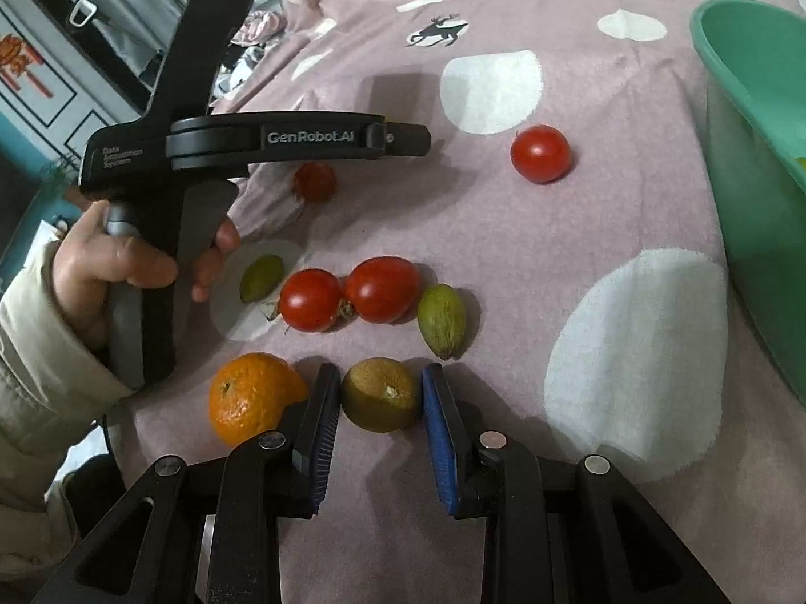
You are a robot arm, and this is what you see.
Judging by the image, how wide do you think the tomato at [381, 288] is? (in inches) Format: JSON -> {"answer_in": 1.2}
